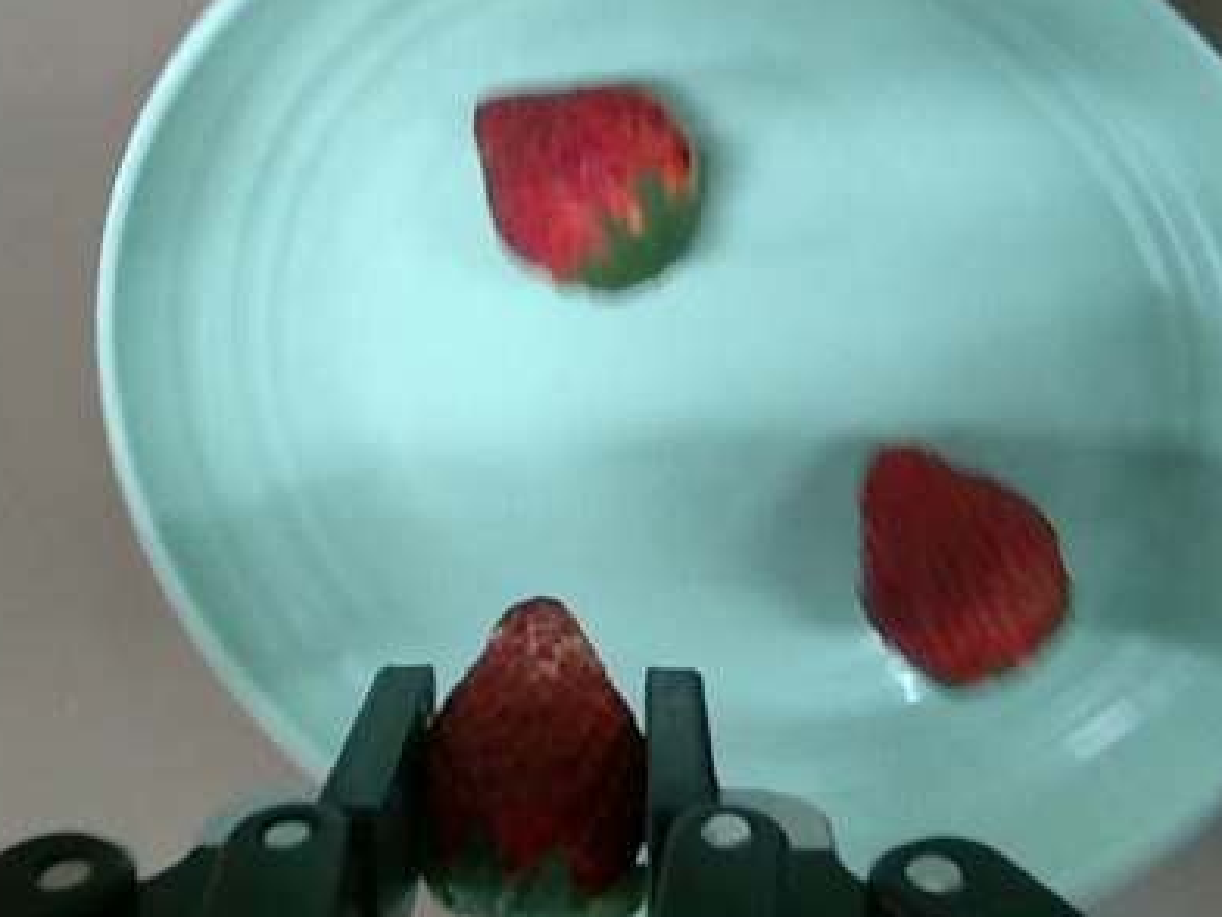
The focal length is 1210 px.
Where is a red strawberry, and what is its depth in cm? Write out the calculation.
Position in the image: (964, 587)
Edges: (964, 472), (964, 684)
Size in pixels = 684 − 472 = 212 px
Physical size ≈ 3.2 cm
Depth = focal length × physical size ÷ size in pixels = 1210 × 3.2 ÷ 212 = 18.3 cm
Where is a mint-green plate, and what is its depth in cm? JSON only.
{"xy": [1014, 235], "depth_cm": 18.2}
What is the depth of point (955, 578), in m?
0.18
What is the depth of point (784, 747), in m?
0.23
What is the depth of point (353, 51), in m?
0.19
